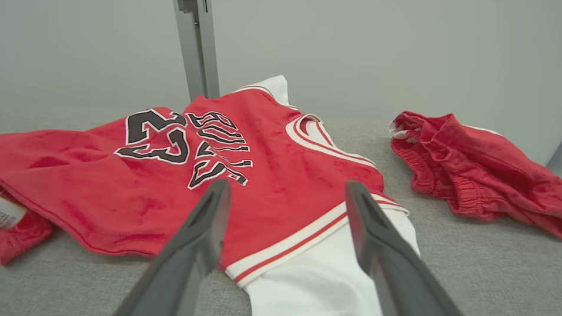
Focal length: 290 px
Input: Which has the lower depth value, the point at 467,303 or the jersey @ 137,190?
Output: point at 467,303
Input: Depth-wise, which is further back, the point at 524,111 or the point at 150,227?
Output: point at 524,111
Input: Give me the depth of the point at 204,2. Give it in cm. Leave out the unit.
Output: 61.4
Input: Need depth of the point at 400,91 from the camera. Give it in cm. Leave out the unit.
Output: 70.6
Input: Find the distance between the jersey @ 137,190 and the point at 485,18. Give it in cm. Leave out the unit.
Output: 74.4
